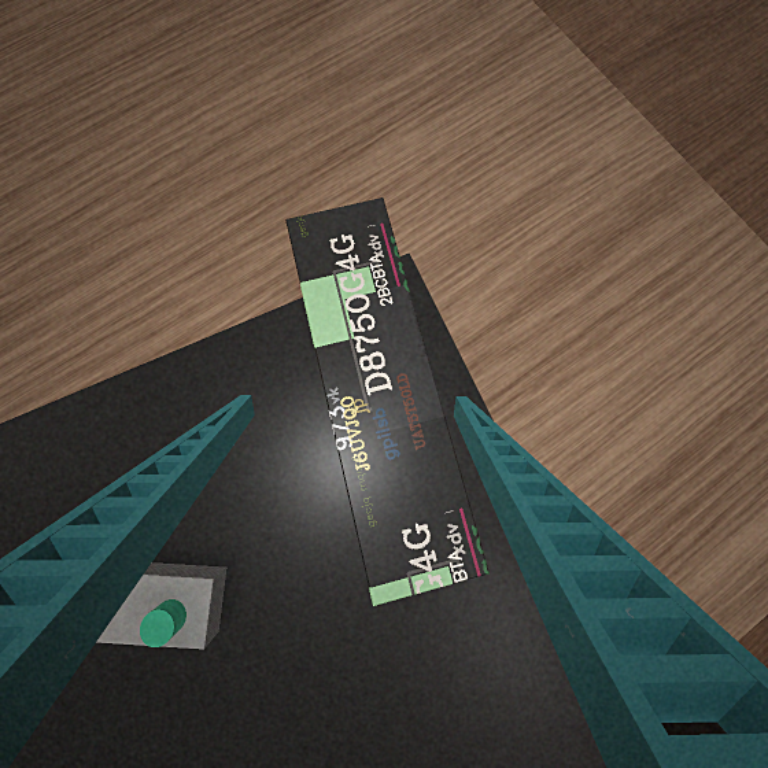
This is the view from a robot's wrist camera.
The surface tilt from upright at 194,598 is 90°.
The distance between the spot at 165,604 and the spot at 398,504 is 15.6 cm.
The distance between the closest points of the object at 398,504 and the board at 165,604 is 9.8 cm.
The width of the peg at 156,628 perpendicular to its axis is 1.9 cm.
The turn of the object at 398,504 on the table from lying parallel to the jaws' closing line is 76°.
